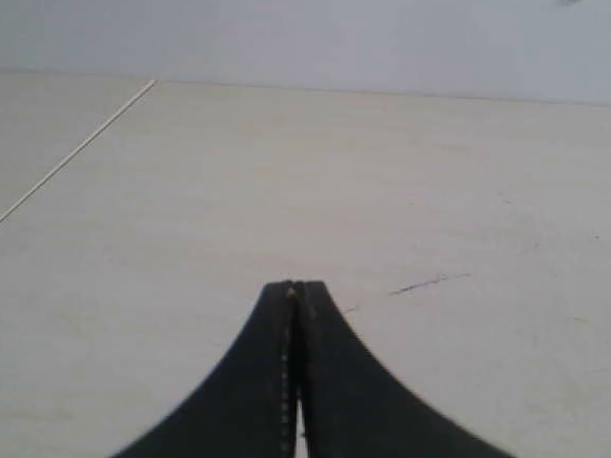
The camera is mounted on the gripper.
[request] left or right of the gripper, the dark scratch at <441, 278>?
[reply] Right.
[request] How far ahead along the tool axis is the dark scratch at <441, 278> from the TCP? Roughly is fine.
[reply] 0.24 metres.
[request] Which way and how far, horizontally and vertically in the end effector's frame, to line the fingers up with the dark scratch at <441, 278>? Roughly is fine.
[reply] Right 0.12 metres and down 0.14 metres.
